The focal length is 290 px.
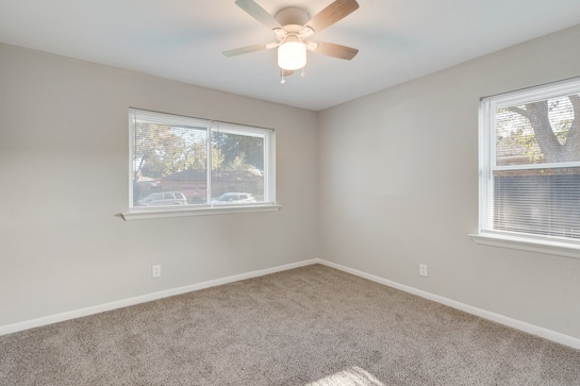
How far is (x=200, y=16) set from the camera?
6.46ft

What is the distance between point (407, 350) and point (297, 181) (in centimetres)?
255

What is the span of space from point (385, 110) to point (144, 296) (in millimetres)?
3392

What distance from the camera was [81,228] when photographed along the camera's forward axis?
2.59m

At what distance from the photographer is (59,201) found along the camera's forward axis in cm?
249

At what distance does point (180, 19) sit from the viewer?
78.7 inches

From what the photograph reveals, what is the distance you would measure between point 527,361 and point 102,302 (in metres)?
3.47

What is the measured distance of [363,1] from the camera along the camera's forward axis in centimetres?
187

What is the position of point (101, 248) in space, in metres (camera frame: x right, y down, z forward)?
(-1.80, 0.53, 2.69)

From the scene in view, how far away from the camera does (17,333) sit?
2273 mm

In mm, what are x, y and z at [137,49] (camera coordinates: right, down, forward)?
(-1288, -1212, 2397)

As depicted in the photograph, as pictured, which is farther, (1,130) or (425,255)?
(425,255)

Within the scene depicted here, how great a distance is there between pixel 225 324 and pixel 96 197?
1690 mm

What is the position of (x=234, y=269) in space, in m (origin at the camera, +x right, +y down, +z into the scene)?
(-0.70, 0.96, 3.61)

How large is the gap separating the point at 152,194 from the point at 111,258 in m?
0.74

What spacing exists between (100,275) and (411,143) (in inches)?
136

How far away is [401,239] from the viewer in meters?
3.37

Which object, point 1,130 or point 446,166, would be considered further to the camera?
point 446,166

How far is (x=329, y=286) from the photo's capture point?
3467 millimetres

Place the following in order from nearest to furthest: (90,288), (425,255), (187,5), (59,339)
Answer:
1. (187,5)
2. (59,339)
3. (90,288)
4. (425,255)

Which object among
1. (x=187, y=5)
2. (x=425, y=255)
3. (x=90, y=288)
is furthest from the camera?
(x=425, y=255)

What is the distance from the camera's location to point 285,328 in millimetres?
2481

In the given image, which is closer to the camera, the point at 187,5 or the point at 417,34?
the point at 187,5
